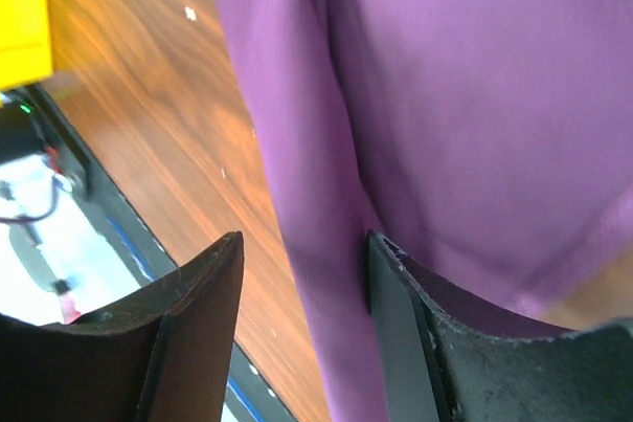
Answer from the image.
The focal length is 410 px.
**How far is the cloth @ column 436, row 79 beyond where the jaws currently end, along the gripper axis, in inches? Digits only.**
1.2

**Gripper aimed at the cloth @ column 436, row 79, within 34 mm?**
nope

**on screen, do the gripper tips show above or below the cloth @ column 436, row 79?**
below

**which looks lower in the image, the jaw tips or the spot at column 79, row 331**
the spot at column 79, row 331

